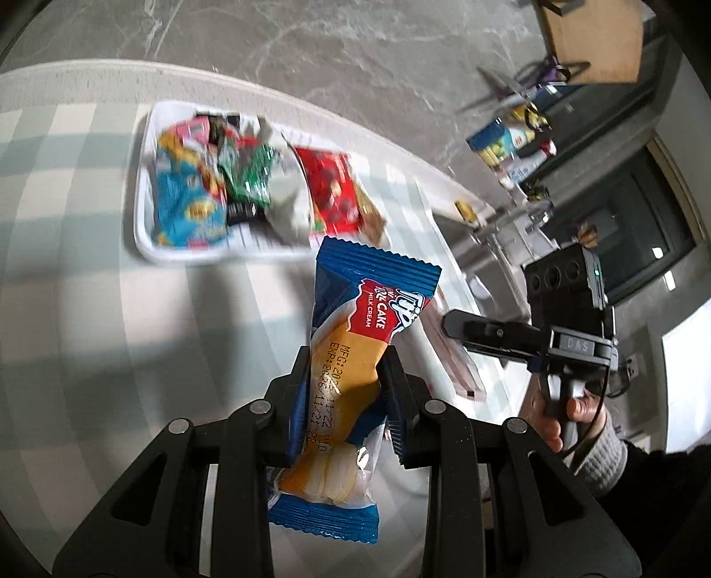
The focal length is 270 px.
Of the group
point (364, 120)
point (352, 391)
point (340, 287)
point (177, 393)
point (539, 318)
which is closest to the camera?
point (352, 391)

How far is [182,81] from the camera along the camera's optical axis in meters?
0.217

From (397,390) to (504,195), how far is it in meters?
1.422

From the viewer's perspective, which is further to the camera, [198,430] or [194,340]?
[194,340]

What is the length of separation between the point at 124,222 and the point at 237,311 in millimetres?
135

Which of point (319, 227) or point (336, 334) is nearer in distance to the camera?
point (336, 334)

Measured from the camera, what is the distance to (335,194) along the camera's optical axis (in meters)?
0.314

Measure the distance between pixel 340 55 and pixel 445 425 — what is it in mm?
437

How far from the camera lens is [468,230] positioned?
107.2cm

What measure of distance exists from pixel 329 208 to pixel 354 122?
0.819 feet

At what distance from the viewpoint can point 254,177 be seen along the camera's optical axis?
241 millimetres

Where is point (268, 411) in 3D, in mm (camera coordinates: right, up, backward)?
(-24, -38, -74)

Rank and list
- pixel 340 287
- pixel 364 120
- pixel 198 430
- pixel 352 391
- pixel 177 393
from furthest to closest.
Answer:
1. pixel 364 120
2. pixel 177 393
3. pixel 340 287
4. pixel 352 391
5. pixel 198 430

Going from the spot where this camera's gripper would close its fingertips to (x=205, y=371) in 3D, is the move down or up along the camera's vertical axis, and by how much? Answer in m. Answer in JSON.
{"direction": "down", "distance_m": 0.030}

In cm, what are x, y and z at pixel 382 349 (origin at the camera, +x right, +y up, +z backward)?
(1.4, -2.6, -10.8)

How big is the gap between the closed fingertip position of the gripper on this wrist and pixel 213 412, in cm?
12.2

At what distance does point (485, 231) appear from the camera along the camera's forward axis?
1096 mm

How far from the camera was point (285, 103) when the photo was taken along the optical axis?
330 millimetres

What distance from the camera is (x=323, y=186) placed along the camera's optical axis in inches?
12.23

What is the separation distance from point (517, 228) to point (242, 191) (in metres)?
1.200

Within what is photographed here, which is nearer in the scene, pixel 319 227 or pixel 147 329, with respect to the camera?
pixel 147 329

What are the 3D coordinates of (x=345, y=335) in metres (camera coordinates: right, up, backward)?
(-0.002, -0.020, -0.110)

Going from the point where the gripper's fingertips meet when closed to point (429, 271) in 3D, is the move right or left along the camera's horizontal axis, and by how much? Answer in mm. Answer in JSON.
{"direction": "right", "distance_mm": 38}

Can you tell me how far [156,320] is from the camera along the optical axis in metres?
0.170

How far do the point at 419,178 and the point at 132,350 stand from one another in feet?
2.414

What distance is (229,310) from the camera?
21.8 centimetres

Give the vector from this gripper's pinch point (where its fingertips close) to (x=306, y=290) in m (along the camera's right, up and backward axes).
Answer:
(-0.045, 0.030, -0.157)
